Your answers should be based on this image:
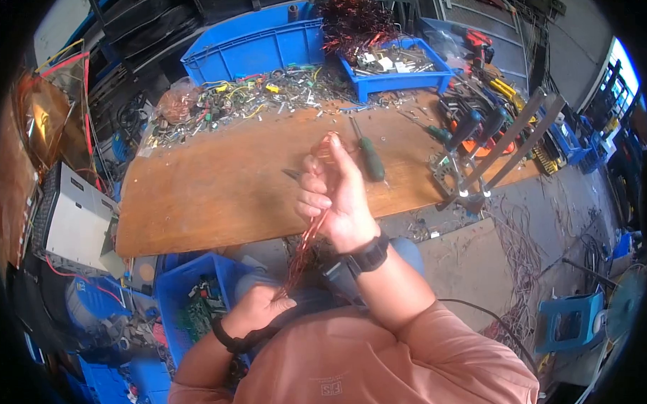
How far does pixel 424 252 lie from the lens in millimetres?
1023

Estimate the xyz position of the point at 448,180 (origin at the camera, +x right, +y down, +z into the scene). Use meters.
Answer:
(0.274, -0.045, 0.420)

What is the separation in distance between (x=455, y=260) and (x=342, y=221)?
1.04 metres

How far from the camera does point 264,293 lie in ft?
0.99

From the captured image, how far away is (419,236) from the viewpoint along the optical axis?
3.572 ft

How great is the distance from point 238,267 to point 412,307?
0.79 m

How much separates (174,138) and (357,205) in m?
0.66

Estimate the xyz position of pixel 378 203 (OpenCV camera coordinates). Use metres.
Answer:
(0.110, 0.004, 0.430)

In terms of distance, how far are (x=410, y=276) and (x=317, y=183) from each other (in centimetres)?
18.6

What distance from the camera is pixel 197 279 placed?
2.972ft

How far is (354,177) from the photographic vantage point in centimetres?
25.2

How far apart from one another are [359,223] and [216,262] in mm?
680

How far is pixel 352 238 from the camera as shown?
259mm

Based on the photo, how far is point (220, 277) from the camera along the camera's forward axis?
2.334 ft

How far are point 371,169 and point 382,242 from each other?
0.22m

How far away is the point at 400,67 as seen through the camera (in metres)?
0.47

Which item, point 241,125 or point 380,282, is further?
point 241,125

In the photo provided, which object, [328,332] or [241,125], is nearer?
[328,332]

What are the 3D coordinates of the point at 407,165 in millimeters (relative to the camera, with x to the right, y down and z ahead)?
(188, -82, 459)

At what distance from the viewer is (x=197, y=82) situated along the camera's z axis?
57.2 cm
